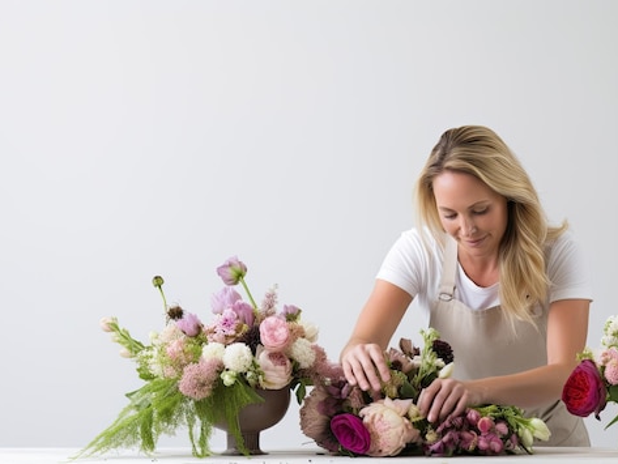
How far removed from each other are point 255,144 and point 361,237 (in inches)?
28.7

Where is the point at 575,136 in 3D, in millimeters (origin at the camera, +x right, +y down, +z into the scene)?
(1339, -479, 5670)

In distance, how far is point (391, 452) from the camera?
7.23ft

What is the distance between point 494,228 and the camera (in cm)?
297

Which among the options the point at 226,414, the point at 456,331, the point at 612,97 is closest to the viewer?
the point at 226,414

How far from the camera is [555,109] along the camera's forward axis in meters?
5.68

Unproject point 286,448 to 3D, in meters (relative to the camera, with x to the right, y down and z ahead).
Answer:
(-0.05, 0.53, 2.73)

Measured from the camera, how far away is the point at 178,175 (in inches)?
229

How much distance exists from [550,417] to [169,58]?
336 cm

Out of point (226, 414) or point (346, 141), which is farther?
point (346, 141)

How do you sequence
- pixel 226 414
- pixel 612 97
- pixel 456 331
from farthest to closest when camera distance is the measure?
pixel 612 97 > pixel 456 331 > pixel 226 414

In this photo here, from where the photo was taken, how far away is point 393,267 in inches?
127

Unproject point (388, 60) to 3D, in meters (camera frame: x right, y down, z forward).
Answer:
(0.41, -0.88, 5.80)

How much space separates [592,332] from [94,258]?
8.41ft

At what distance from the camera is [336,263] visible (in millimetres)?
5721

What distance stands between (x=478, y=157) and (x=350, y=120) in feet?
9.46

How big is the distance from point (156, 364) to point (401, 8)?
153 inches

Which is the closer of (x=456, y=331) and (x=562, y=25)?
(x=456, y=331)

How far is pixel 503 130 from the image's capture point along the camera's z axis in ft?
18.6

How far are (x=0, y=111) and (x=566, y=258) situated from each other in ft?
12.3

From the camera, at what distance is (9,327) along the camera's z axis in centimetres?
584

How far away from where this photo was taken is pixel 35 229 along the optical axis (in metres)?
5.86
